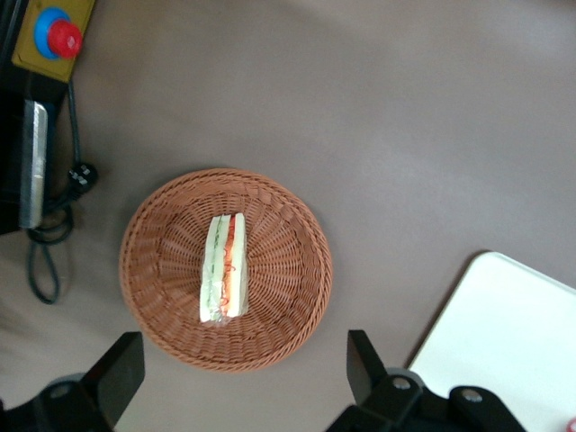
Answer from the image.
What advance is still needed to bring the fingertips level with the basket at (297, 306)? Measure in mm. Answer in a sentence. Along the gripper's pointing direction, the basket at (297, 306) lies ahead of the fingertips by 336 millimetres.
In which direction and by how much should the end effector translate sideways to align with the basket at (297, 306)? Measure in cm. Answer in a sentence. Taken left-right from the claw, the basket at (297, 306) is located 2.4 centimetres to the right.
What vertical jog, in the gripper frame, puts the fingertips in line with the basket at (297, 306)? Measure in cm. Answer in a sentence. The gripper's vertical error to the basket at (297, 306), expressed in its own frame, is 13.2 centimetres down.
